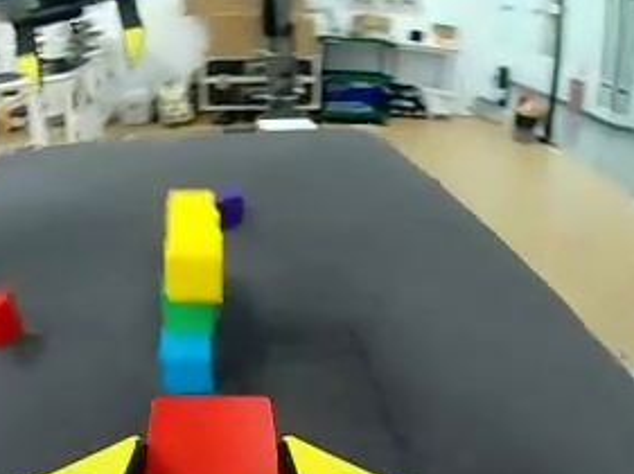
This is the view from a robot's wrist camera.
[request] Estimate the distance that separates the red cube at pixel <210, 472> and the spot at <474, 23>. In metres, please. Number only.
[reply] 5.375
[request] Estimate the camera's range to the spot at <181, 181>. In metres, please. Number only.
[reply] 0.585
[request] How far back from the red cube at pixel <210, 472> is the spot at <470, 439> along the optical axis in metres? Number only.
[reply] 0.167
